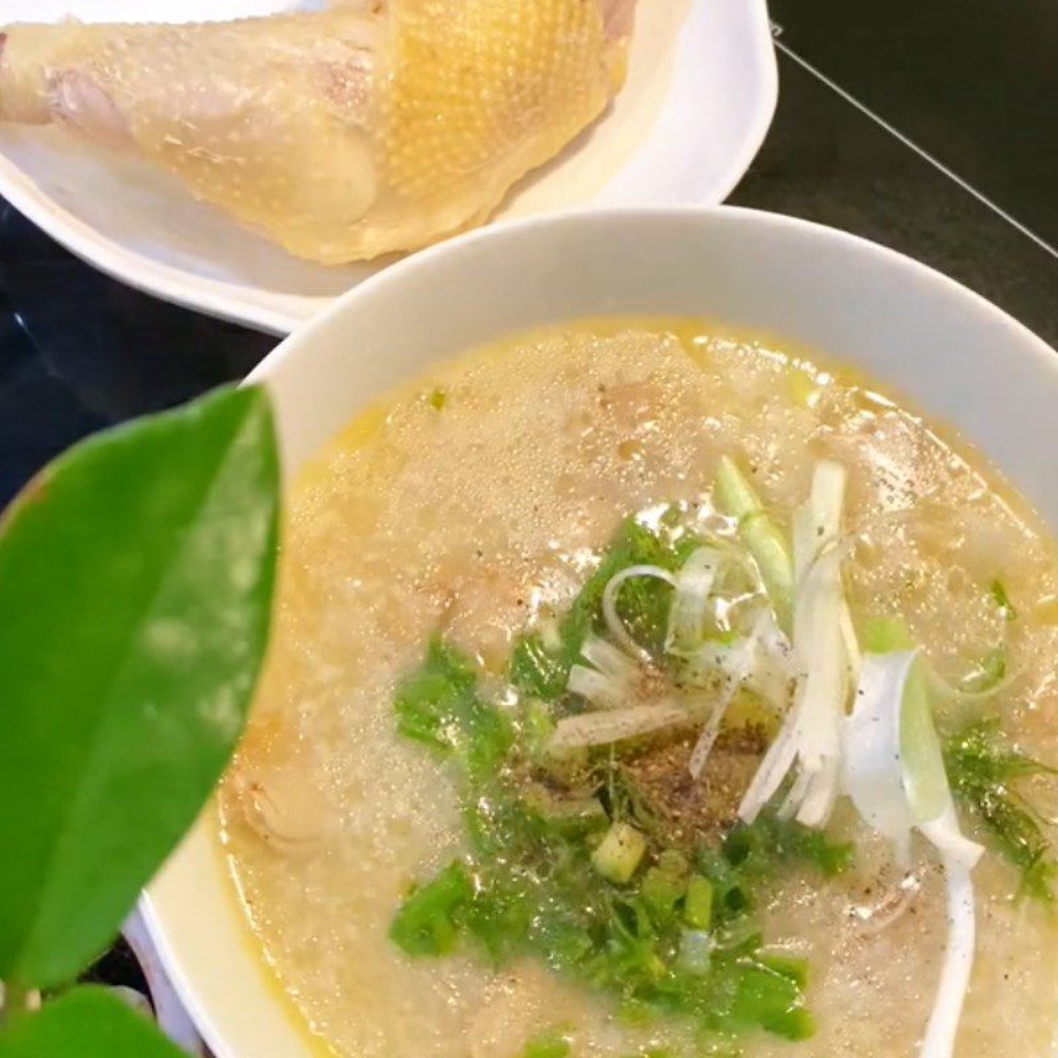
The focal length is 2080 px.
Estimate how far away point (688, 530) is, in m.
0.352
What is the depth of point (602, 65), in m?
0.428
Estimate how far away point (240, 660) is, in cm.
21.0
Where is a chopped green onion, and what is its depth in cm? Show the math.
Pixel: (815, 667)
Edge pixels: (799, 820), (831, 463)
Apparent size = √((831 − 799)² + (820 − 463)²) = 358 px
Actual size ≈ 5.6 cm
Distance = focal length × actual size ÷ apparent size = 2080 × 5.6 ÷ 358 = 32.5 cm
